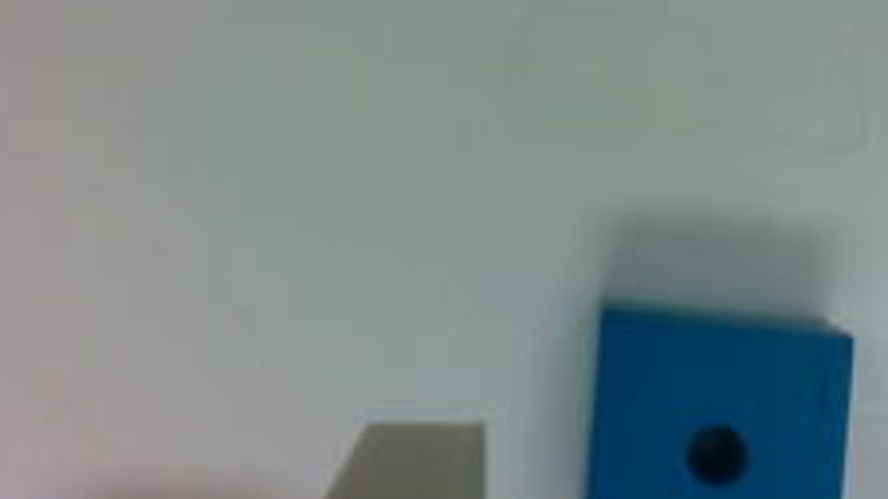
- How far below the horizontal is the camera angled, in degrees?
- 82 deg.
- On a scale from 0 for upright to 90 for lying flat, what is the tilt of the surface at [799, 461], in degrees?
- 89 deg.
